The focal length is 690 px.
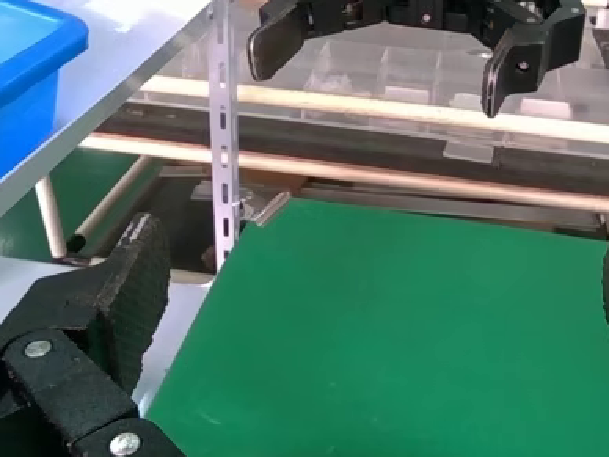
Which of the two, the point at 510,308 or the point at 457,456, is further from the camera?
the point at 510,308

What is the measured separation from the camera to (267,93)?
983mm

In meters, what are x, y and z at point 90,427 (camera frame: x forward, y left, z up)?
(0.093, 0.028, -0.026)

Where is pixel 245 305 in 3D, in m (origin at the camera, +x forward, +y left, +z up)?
(0.681, 0.056, -0.075)

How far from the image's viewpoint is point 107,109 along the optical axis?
0.425 m

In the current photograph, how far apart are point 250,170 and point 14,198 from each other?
71.2cm

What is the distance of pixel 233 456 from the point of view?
0.547 metres

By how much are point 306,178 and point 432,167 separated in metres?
0.196

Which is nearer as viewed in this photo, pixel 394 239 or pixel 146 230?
pixel 146 230

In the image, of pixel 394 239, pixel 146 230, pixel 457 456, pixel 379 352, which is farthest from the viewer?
pixel 394 239

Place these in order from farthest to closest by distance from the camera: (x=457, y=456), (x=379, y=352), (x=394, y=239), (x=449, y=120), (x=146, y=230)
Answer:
(x=449, y=120), (x=394, y=239), (x=379, y=352), (x=457, y=456), (x=146, y=230)

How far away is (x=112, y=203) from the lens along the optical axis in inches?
55.43

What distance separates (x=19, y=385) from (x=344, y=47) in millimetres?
1098

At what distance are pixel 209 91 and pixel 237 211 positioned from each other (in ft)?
0.476

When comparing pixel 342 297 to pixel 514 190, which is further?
pixel 514 190

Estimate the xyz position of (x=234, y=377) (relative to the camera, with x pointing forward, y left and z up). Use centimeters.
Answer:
(60.9, 6.0, -13.0)

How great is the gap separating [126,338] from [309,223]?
0.663m

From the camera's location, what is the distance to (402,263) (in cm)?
73.9

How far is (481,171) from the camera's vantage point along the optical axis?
93.3 centimetres

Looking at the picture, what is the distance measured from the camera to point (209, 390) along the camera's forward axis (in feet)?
1.957

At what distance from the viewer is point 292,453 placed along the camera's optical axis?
548 mm

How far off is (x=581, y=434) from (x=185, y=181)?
1.144 meters

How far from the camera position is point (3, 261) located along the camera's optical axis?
92.4cm
